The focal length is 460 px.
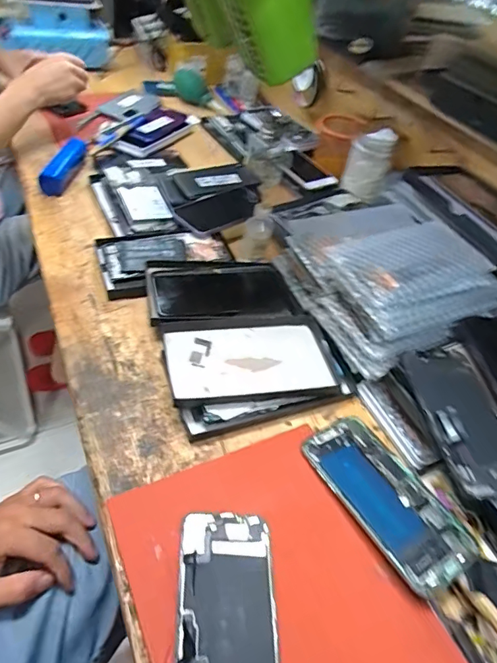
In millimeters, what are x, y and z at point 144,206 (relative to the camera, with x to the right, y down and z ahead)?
(-151, -182, 640)

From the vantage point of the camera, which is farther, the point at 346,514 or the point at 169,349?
the point at 169,349

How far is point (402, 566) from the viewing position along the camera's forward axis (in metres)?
0.39

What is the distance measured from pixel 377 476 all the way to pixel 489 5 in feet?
1.24

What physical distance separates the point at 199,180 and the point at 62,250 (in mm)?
246

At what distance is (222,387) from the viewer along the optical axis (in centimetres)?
46.5

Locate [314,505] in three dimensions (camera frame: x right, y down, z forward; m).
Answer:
(0.056, 0.147, 0.411)

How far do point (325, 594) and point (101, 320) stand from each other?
338 millimetres

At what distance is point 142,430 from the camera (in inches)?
17.06

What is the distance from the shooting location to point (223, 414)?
0.44 metres

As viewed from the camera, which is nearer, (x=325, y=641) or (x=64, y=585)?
(x=325, y=641)

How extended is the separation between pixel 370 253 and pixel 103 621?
457 millimetres

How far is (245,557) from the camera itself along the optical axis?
0.37 m

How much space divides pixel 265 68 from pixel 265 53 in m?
0.01

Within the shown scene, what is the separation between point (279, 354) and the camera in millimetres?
501

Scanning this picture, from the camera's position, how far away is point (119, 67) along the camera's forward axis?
101.0cm

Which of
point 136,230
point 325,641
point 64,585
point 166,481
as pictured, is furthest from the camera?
point 136,230

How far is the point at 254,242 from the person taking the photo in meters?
0.60

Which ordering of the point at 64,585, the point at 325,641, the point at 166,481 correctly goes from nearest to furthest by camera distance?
the point at 325,641 < the point at 166,481 < the point at 64,585

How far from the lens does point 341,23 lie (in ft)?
2.23

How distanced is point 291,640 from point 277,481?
0.369ft

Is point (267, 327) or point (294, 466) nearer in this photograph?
point (294, 466)

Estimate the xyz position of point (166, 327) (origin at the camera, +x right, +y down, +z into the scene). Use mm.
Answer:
(-89, -5, 491)
